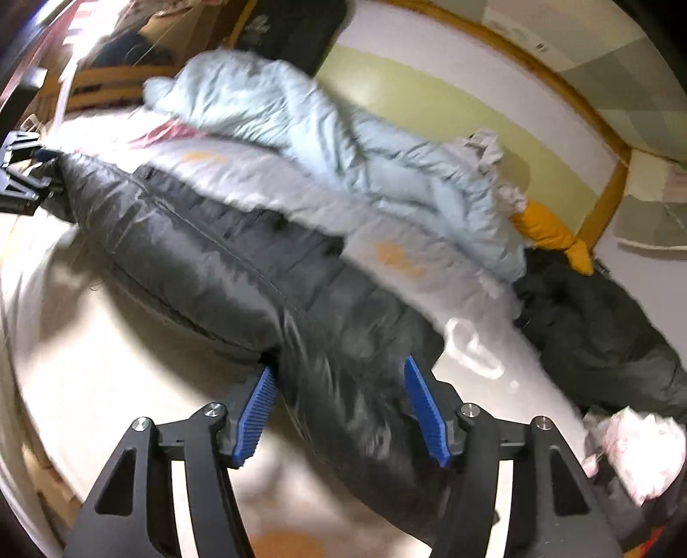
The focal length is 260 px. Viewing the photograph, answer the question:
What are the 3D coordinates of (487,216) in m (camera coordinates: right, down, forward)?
(0.438, -0.214, 0.692)

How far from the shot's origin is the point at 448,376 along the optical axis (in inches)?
13.26

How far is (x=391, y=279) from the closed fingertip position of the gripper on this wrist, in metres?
0.380

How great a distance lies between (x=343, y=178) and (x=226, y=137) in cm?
49.9

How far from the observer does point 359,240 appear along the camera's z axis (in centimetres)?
56.6

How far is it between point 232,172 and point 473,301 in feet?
2.217

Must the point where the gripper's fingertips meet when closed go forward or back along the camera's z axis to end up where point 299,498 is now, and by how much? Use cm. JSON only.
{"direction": "forward", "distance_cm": 4.2}

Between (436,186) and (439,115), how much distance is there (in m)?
0.462

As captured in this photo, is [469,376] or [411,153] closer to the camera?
[469,376]

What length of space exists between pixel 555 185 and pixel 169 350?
4.682ft

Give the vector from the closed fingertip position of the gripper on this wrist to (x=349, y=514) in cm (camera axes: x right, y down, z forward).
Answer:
(0.5, 16.8, 4.4)

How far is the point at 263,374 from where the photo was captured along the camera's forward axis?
0.100 metres

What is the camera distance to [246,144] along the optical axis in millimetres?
791

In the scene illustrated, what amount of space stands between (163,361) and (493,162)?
1076mm

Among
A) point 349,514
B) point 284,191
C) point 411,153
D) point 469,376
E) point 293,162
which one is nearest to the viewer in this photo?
point 349,514

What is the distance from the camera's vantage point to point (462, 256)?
77.0 cm

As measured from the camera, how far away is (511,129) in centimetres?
81.7

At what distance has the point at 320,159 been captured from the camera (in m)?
0.703

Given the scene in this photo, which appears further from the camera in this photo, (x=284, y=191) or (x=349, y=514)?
(x=284, y=191)

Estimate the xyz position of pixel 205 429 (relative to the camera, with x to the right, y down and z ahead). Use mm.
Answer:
(-41, 42, 63)

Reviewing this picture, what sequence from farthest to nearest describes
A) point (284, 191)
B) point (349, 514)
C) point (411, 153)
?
1. point (411, 153)
2. point (284, 191)
3. point (349, 514)

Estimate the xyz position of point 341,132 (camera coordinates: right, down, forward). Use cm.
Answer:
(-0.3, -46.2, 69.2)

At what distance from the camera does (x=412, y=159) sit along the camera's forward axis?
0.720 meters

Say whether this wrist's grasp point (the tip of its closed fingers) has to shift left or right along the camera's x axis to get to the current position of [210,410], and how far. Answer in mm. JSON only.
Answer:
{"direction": "left", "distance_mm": 45}

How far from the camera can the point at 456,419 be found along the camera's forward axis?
0.070 metres

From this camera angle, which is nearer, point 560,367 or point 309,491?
point 309,491

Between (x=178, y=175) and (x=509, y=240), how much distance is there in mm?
974
